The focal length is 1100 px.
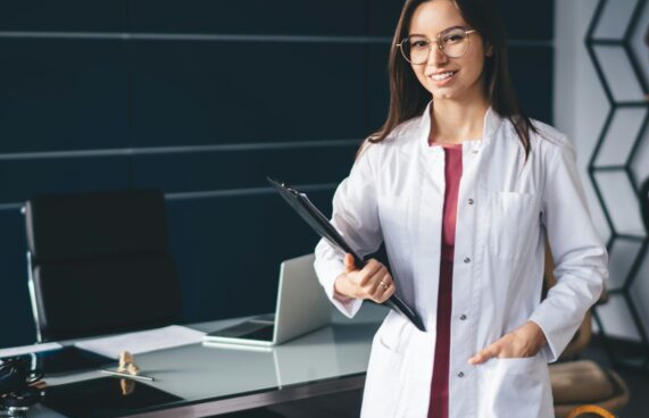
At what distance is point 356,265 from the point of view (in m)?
1.77

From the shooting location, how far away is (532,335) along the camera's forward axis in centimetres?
174

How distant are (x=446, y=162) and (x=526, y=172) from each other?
0.45ft

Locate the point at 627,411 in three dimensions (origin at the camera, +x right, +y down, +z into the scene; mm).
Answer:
(1274, 851, 4609)

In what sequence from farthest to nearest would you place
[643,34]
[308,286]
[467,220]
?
[643,34], [308,286], [467,220]

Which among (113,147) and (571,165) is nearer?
(571,165)

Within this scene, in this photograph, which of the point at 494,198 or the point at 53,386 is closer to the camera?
the point at 494,198

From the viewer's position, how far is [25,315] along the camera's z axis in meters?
4.62

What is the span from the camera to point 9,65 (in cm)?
450

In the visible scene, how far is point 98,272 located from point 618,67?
342 centimetres

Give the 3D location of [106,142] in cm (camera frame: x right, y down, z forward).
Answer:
(-94, -29, 475)

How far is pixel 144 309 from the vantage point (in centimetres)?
328

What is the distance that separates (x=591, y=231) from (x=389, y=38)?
3.79 meters

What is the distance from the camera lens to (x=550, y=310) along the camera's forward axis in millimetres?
1765

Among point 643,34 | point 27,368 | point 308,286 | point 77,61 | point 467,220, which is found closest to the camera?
point 467,220

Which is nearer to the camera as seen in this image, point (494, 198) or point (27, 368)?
point (494, 198)

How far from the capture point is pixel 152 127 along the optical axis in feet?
15.9

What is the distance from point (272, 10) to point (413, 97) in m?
3.26

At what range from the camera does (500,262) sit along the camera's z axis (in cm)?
178

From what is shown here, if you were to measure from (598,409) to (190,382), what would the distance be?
0.89 metres

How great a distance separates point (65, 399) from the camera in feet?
7.53

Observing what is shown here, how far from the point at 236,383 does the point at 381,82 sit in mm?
3185

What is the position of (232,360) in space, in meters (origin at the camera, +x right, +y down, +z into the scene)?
(-0.22, 0.37, 2.67)
